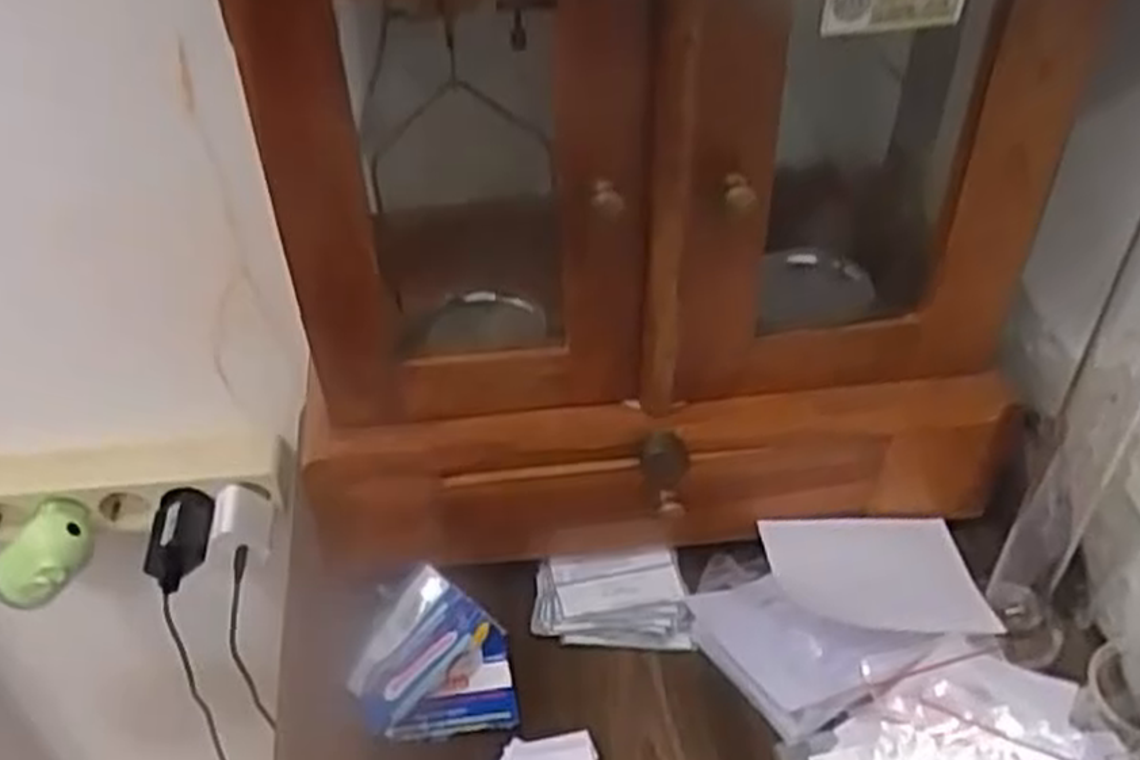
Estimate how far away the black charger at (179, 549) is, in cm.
77.5
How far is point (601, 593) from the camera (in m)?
0.602
